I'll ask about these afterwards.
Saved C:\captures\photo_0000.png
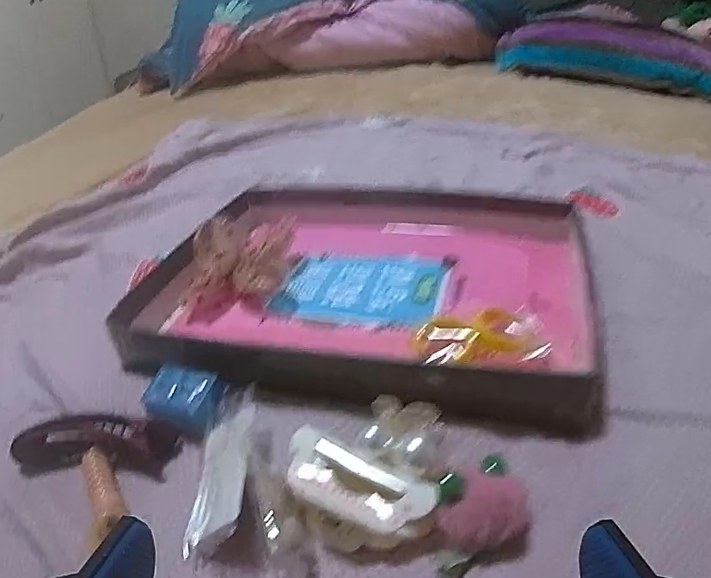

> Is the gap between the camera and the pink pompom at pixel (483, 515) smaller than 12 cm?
no
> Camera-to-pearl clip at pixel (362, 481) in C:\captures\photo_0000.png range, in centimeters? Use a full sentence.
The distance from the camera to the pearl clip at pixel (362, 481) in C:\captures\photo_0000.png comes out to 22.3 cm.
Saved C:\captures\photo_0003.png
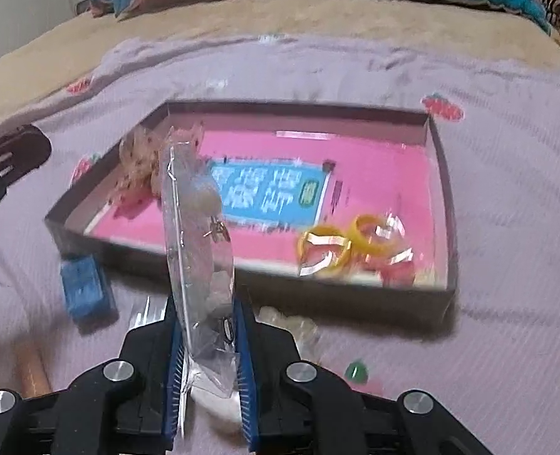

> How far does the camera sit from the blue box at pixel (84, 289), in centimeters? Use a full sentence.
Looking through the camera, the blue box at pixel (84, 289) is about 23.8 cm away.
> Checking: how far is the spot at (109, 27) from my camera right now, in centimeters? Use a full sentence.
As far as I can tell, the spot at (109, 27) is 107.9 cm from the camera.
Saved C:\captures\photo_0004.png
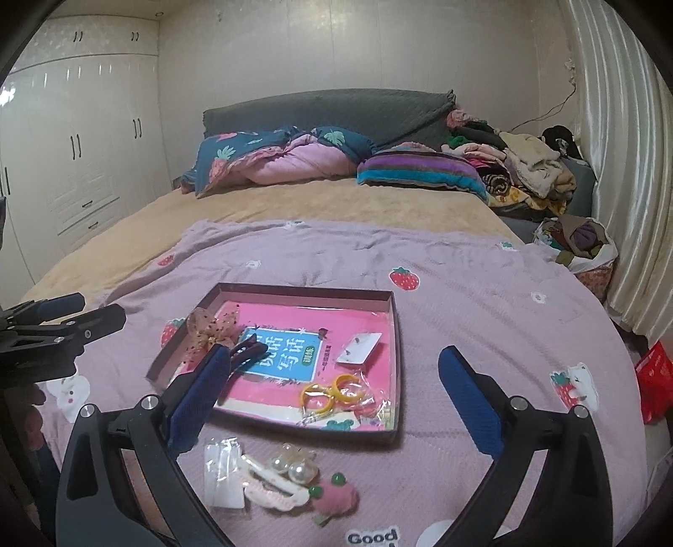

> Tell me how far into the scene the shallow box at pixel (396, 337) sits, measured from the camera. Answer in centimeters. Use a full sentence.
The photo places the shallow box at pixel (396, 337) at a depth of 31.3 cm.
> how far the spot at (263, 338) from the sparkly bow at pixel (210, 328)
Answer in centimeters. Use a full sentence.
Between the spot at (263, 338) and the sparkly bow at pixel (210, 328), the distance is 8.1 cm.
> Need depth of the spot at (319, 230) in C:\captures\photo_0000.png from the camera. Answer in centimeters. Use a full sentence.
The distance between the lens and the spot at (319, 230) in C:\captures\photo_0000.png is 47.9 cm.
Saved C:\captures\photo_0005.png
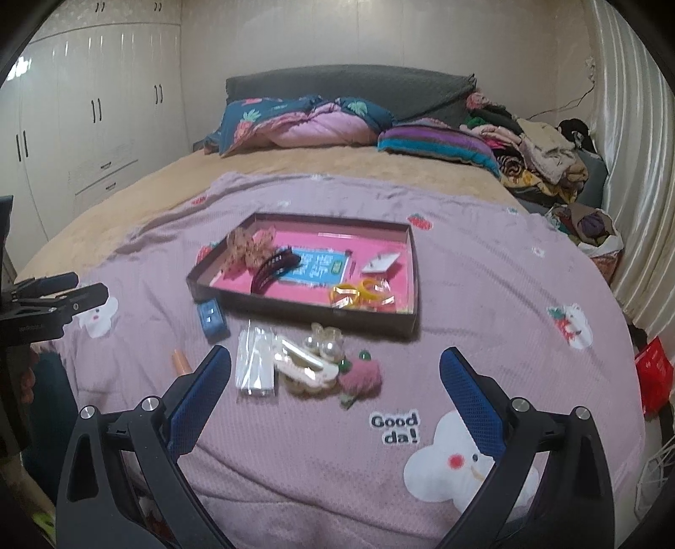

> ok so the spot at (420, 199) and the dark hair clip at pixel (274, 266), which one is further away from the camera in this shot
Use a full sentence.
Between the spot at (420, 199) and the dark hair clip at pixel (274, 266), the one lying at greater depth is the spot at (420, 199).
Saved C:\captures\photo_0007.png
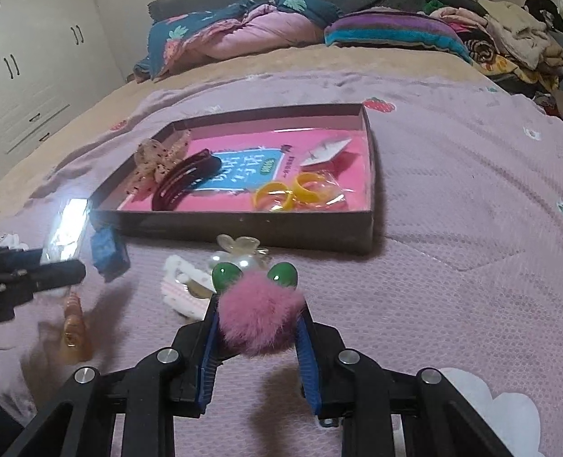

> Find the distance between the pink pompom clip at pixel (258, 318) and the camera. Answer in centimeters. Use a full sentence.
The estimated depth of the pink pompom clip at pixel (258, 318) from the camera is 9.7 cm.
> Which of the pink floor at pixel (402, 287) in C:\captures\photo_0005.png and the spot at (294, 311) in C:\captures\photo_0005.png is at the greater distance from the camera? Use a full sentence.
Comparing the spot at (294, 311) in C:\captures\photo_0005.png and the pink floor at pixel (402, 287) in C:\captures\photo_0005.png, the more distant object is the pink floor at pixel (402, 287) in C:\captures\photo_0005.png.
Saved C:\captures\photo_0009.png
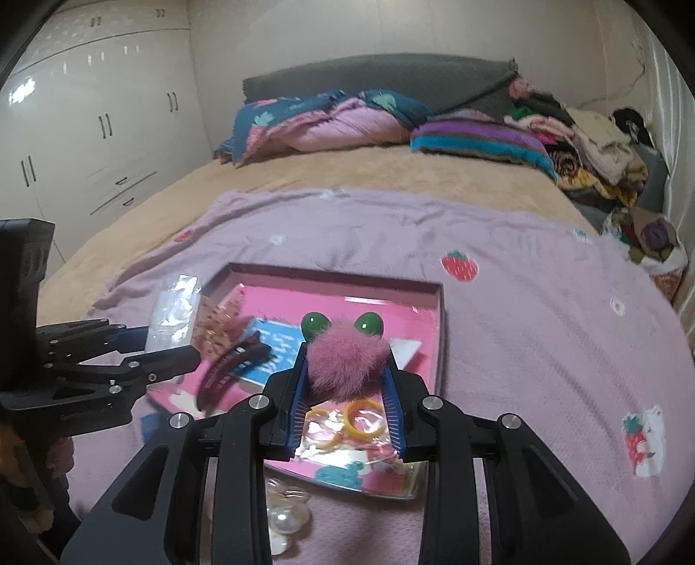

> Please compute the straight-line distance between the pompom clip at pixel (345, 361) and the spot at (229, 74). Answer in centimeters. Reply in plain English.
Straight-line distance, the pompom clip at pixel (345, 361) to the spot at (229, 74): 286.5 cm.
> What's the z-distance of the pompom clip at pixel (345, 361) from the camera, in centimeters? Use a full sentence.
The camera is separated from the pompom clip at pixel (345, 361) by 10.0 cm.
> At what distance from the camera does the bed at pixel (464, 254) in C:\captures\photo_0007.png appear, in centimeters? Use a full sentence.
The bed at pixel (464, 254) in C:\captures\photo_0007.png lies at roughly 17.9 cm from the camera.
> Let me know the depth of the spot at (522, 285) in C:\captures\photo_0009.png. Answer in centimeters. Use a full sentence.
The spot at (522, 285) in C:\captures\photo_0009.png appears at a camera distance of 30.6 cm.
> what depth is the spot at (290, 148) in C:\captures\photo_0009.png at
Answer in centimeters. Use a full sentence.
From where the picture was taken, the spot at (290, 148) in C:\captures\photo_0009.png is about 118.4 cm away.
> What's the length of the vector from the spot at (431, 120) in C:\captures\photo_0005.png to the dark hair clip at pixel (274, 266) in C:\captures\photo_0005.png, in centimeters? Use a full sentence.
The segment joining the spot at (431, 120) in C:\captures\photo_0005.png and the dark hair clip at pixel (274, 266) in C:\captures\photo_0005.png has a length of 158.4 cm.
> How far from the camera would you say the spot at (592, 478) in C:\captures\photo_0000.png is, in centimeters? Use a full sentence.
The spot at (592, 478) in C:\captures\photo_0000.png lies at roughly 22.6 cm from the camera.
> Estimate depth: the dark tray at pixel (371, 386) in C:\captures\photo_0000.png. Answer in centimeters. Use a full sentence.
The dark tray at pixel (371, 386) in C:\captures\photo_0000.png has a depth from the camera of 27.7 cm.
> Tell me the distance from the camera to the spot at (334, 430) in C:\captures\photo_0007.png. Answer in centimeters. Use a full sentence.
The range from the camera to the spot at (334, 430) in C:\captures\photo_0007.png is 12.0 cm.
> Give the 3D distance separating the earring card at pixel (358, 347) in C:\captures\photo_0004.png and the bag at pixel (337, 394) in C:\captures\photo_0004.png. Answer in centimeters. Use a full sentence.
The actual distance between the earring card at pixel (358, 347) in C:\captures\photo_0004.png and the bag at pixel (337, 394) in C:\captures\photo_0004.png is close to 7.6 cm.
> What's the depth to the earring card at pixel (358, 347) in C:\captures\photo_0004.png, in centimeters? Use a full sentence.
The distance from the camera to the earring card at pixel (358, 347) in C:\captures\photo_0004.png is 32.1 cm.
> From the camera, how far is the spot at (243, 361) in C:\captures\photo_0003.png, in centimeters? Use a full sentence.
The spot at (243, 361) in C:\captures\photo_0003.png sits 8.3 cm from the camera.
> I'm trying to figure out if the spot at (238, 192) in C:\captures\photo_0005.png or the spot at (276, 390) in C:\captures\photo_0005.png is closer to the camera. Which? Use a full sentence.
Comparing how far the spot at (238, 192) in C:\captures\photo_0005.png and the spot at (276, 390) in C:\captures\photo_0005.png are from the camera, the nearer is the spot at (276, 390) in C:\captures\photo_0005.png.
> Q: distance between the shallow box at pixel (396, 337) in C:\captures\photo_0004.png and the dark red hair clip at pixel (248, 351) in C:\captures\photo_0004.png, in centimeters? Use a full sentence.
The actual distance between the shallow box at pixel (396, 337) in C:\captures\photo_0004.png and the dark red hair clip at pixel (248, 351) in C:\captures\photo_0004.png is close to 18.9 cm.
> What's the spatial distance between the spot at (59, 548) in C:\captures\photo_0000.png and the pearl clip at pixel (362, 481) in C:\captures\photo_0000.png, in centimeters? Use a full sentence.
A straight line from the spot at (59, 548) in C:\captures\photo_0000.png to the pearl clip at pixel (362, 481) in C:\captures\photo_0000.png would be 16.5 cm long.
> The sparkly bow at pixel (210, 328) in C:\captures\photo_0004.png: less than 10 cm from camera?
no
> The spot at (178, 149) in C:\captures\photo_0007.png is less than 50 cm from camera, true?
yes
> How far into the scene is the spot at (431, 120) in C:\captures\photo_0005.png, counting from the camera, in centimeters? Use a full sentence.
Measured from the camera, the spot at (431, 120) in C:\captures\photo_0005.png is 136.6 cm away.
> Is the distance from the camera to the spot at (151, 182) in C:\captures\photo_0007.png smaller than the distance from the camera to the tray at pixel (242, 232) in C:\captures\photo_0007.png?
no
